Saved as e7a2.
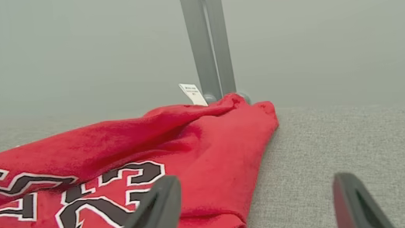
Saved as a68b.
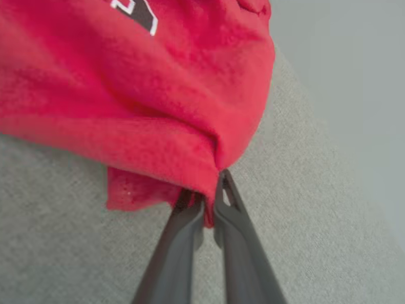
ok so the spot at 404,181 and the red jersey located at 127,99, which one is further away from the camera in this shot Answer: The spot at 404,181
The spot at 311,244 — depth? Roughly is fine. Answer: 0.22 m
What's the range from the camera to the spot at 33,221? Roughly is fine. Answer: 0.11 m
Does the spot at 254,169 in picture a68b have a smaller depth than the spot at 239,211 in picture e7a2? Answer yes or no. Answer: Yes
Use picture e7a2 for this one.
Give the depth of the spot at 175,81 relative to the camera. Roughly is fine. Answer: 0.81 m
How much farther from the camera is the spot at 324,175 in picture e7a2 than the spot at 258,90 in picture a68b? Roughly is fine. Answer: 0.13 m
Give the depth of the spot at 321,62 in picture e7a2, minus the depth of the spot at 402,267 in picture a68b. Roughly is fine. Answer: 0.36 m
